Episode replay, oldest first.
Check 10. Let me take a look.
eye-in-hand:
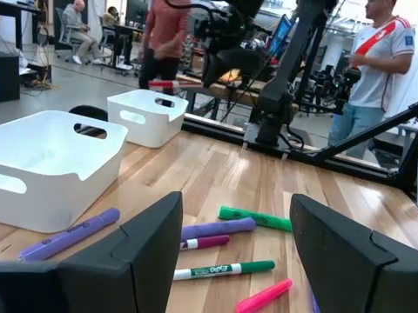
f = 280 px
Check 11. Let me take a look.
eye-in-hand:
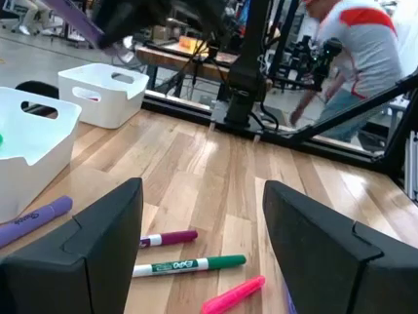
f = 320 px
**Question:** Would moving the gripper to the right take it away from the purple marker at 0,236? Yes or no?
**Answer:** yes

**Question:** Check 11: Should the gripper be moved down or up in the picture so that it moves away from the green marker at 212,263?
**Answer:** up

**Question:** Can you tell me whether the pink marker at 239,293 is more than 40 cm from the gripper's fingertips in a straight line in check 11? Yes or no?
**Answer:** no

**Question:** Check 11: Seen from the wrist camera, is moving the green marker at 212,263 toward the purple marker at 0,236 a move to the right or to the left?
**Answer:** left

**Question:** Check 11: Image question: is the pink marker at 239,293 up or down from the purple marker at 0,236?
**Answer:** down

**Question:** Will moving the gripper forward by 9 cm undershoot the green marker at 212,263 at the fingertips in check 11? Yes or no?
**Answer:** yes

